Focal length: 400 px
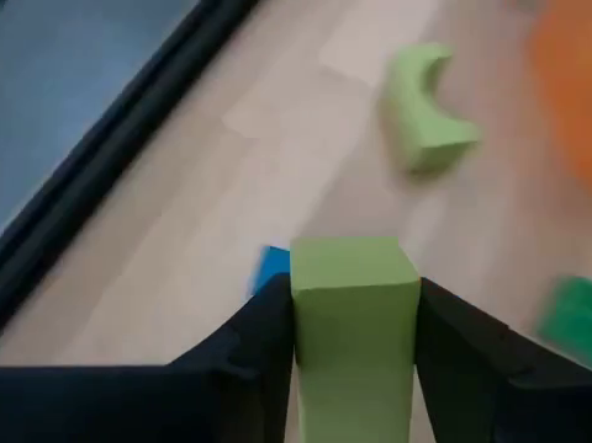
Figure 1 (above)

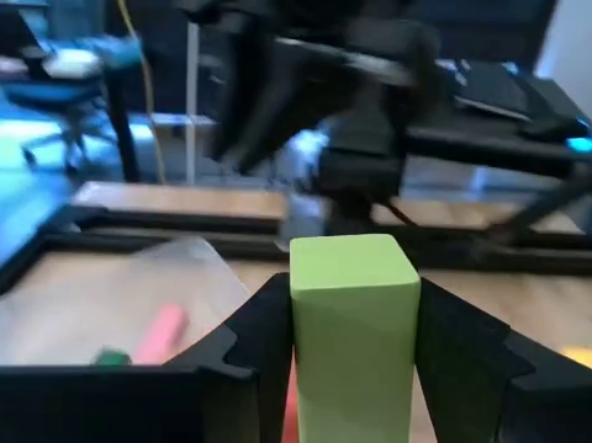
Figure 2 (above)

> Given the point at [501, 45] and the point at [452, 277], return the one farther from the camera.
The point at [501, 45]
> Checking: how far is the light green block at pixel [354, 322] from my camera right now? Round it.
9cm
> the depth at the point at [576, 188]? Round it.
42cm
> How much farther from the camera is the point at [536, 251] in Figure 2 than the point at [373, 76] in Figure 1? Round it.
26cm
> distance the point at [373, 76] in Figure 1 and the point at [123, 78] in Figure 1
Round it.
14cm
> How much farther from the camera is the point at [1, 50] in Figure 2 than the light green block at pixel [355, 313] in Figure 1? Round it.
168cm
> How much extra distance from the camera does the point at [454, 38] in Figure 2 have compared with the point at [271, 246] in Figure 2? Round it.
244cm
